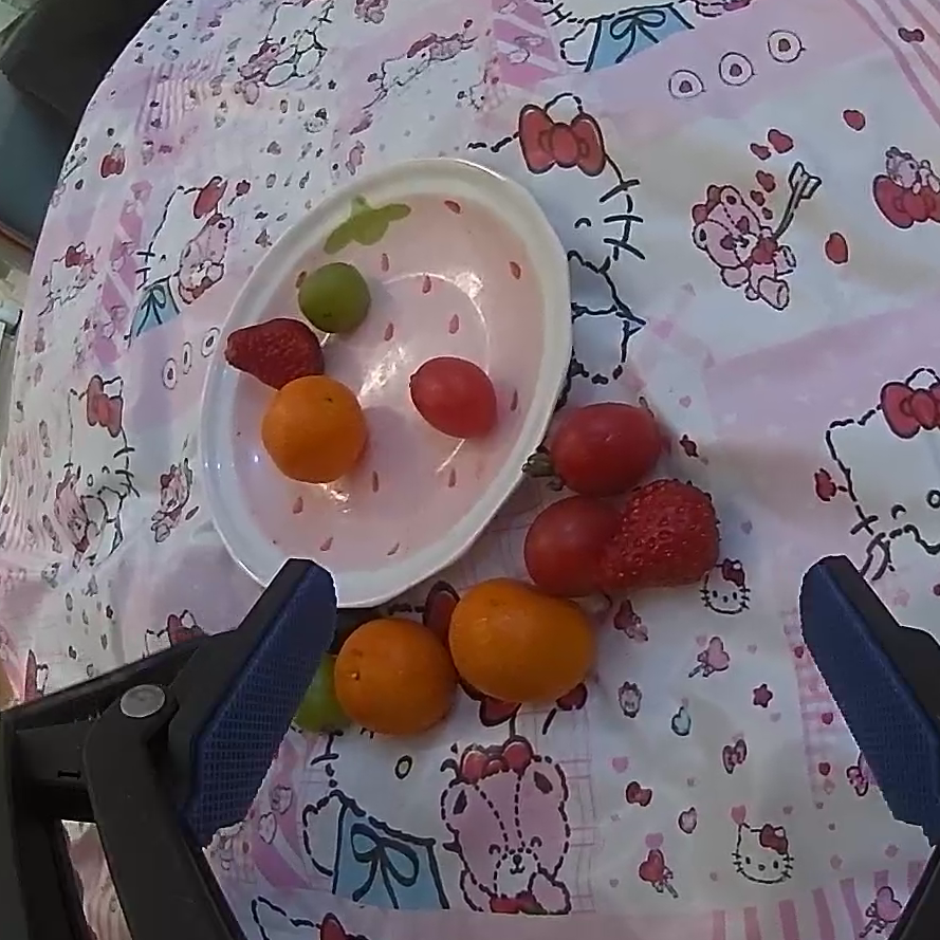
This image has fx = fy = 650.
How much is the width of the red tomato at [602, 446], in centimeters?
Probably around 3.6 cm.
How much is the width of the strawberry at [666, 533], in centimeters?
Probably around 3.1 cm.
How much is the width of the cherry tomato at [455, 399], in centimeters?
Probably around 3.2 cm.
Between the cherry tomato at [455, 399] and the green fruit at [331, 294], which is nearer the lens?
Pretty sure it's the cherry tomato.
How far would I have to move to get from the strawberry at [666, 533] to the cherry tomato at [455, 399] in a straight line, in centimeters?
Roughly 9.7 cm in a straight line.
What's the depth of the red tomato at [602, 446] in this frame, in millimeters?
That's 198 mm.
